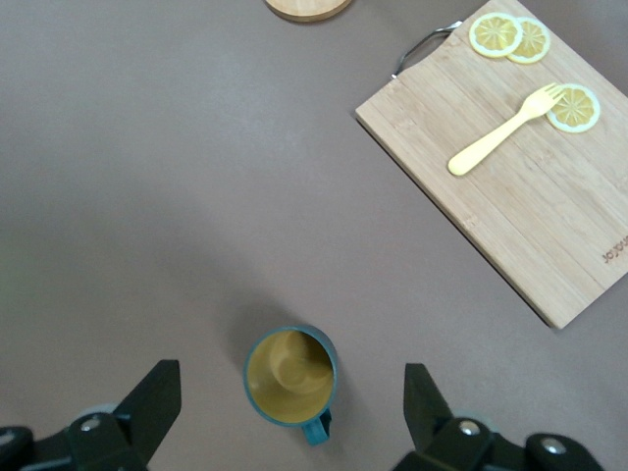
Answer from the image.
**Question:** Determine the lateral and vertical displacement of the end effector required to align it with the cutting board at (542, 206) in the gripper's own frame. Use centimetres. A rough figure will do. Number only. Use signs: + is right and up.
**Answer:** 26, 8

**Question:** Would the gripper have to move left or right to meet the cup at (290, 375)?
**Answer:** left

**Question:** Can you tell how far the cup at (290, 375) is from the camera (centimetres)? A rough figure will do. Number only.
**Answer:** 41

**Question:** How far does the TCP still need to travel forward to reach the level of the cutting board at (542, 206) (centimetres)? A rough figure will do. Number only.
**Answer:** 26

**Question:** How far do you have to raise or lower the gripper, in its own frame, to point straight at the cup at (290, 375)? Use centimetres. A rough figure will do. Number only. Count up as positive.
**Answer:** -11

